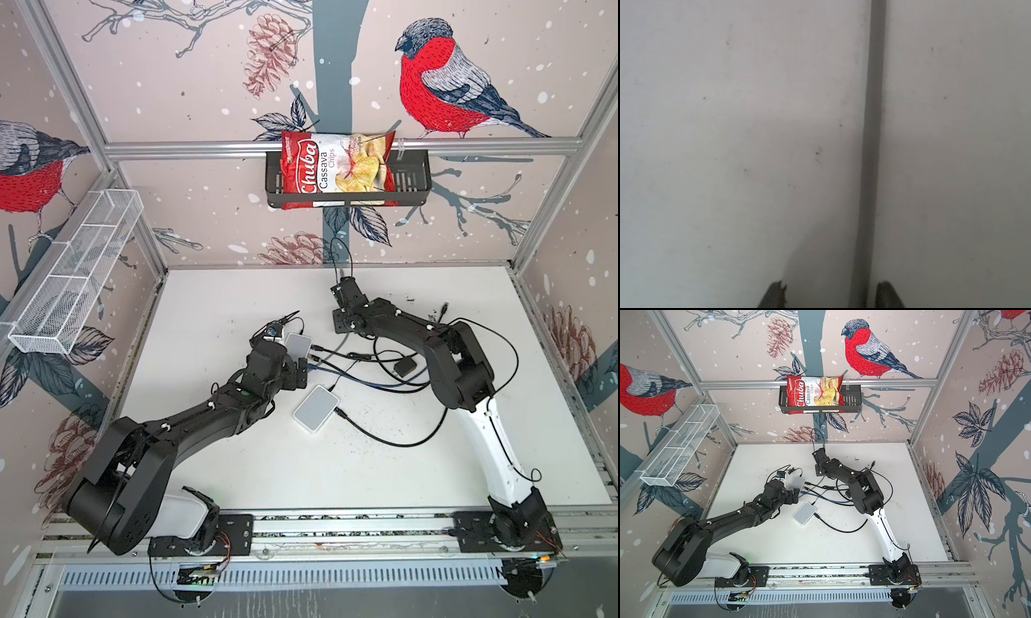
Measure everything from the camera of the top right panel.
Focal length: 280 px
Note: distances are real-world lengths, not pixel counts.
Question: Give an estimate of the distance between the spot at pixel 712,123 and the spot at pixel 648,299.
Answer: 2.4 inches.

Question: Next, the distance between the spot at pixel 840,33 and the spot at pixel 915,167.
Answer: 2.4 inches.

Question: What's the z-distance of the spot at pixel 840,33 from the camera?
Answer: 4.5 inches.

